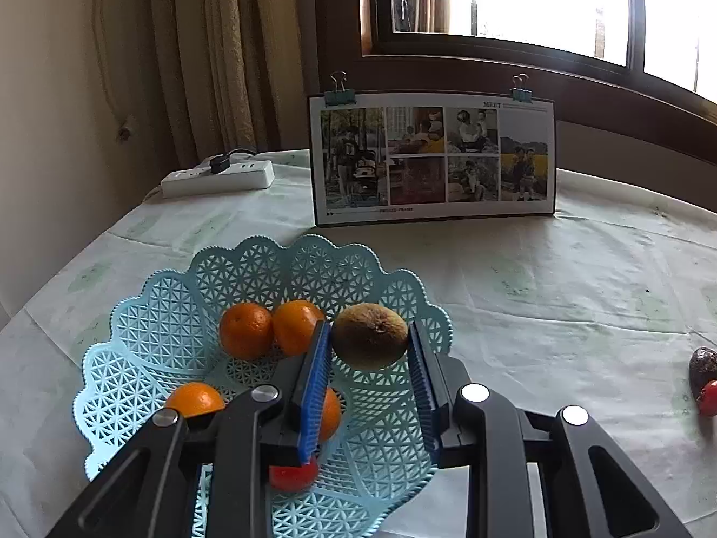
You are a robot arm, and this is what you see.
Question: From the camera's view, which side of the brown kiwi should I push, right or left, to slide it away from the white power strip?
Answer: left

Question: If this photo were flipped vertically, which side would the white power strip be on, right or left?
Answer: left

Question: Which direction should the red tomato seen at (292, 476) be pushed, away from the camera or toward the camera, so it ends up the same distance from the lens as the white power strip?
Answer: away from the camera

